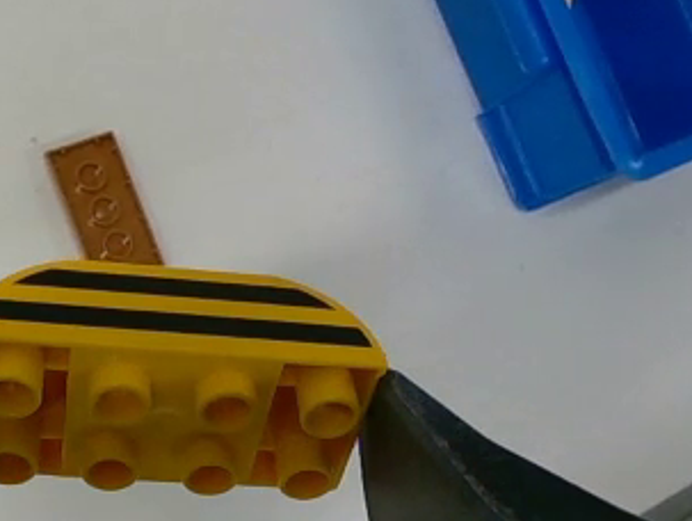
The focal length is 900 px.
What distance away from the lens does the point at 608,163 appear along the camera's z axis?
0.400 meters

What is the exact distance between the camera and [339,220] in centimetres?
43.0

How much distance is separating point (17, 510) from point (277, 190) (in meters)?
0.183

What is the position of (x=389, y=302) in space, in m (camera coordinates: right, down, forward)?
(0.019, 0.020, 0.434)

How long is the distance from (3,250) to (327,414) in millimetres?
270

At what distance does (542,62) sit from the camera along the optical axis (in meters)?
0.408

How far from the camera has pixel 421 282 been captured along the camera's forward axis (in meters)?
0.442

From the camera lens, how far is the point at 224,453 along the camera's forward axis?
13.7 centimetres

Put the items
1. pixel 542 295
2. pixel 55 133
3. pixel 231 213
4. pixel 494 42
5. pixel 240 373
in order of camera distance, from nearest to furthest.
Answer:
1. pixel 240 373
2. pixel 55 133
3. pixel 231 213
4. pixel 494 42
5. pixel 542 295

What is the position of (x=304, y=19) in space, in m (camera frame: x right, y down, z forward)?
(-0.021, -0.117, 0.440)

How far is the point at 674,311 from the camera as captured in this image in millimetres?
499

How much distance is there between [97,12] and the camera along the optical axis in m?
0.398

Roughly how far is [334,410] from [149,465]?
3.0 centimetres

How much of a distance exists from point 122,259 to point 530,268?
0.681 feet

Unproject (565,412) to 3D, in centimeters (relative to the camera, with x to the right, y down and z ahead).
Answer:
(10.6, 7.5, 46.3)

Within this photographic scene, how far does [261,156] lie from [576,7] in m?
0.194

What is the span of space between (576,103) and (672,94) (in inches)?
3.50

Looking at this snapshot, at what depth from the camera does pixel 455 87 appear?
467mm

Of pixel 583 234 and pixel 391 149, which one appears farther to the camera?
pixel 583 234

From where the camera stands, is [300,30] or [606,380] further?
[606,380]

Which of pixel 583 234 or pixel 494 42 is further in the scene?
pixel 583 234

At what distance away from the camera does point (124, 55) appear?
0.400 metres

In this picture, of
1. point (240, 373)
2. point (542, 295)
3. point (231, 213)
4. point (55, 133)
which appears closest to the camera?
point (240, 373)
